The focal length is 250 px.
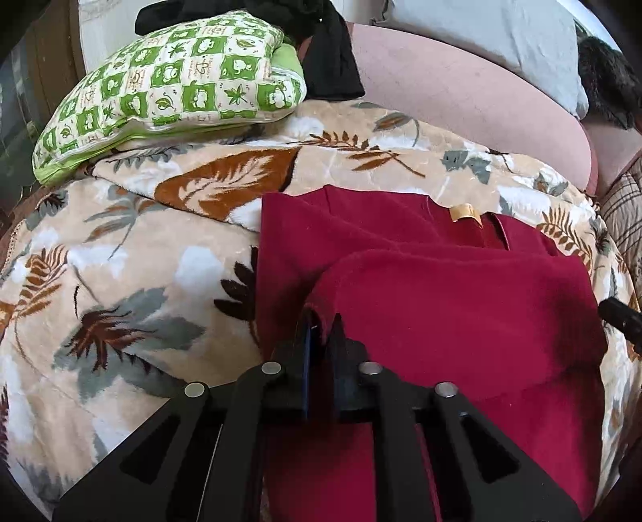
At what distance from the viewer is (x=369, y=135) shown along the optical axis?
34.2 cm

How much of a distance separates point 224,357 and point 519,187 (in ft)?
1.337

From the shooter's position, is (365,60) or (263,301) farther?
(365,60)

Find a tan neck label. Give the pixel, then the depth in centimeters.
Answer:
(465, 212), 22.7 centimeters

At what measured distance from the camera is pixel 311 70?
30.7 centimetres

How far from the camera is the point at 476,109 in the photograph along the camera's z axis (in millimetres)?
303

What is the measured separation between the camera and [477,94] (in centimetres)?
28.9

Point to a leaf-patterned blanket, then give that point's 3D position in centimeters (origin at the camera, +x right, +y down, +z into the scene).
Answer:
(120, 281), at (-17.9, 1.6, 17.1)

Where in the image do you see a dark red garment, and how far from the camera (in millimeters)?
(441, 301), 158 millimeters

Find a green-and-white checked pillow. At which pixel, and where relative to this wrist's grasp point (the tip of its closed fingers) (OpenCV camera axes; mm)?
(173, 88), offset (-175, -246, 74)

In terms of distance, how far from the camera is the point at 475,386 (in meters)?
0.123

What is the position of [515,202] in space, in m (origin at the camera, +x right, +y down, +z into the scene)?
(0.273, -0.084, 0.255)

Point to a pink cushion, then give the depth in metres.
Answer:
(461,88), 0.291 metres

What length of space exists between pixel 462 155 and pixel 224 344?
0.414 m

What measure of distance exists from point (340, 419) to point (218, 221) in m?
0.195

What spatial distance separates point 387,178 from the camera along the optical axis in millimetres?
252

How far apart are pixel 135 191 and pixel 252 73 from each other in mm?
195

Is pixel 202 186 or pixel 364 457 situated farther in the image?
pixel 202 186

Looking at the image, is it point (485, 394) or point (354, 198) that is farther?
point (354, 198)

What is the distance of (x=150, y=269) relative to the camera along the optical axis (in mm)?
181

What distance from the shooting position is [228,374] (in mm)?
137

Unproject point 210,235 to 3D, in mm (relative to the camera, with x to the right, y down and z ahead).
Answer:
(-95, -24, 202)

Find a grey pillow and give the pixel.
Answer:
[501, 36]
